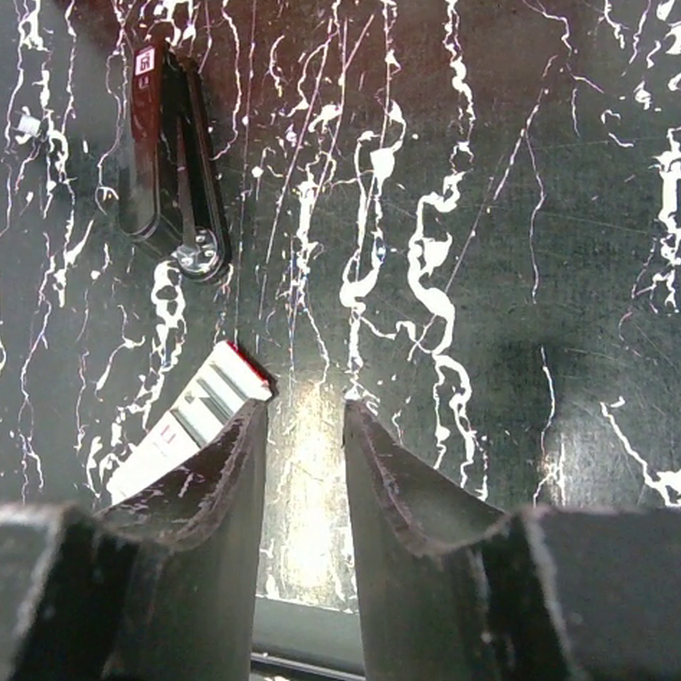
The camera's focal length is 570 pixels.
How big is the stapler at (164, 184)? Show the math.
Real span: about 14.1 cm
Endpoints: (140, 47), (180, 271)
Span in the image = sqrt((180 - 140)^2 + (271 - 47)^2) = 228 px
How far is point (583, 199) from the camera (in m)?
0.28
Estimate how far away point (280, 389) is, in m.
0.34
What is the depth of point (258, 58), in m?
0.36
